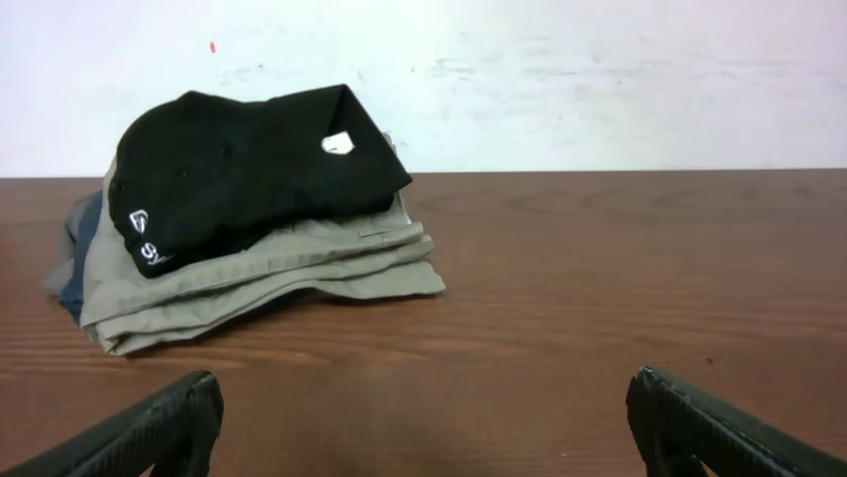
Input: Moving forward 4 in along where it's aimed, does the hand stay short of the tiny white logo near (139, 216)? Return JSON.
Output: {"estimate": true}
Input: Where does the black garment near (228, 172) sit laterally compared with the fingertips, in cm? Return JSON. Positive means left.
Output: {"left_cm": 15.5}
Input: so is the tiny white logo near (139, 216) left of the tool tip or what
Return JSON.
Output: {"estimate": true}
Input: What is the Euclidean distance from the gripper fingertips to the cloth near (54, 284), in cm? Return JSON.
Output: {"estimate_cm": 43.0}
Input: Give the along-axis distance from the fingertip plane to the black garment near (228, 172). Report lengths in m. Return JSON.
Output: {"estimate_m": 0.252}
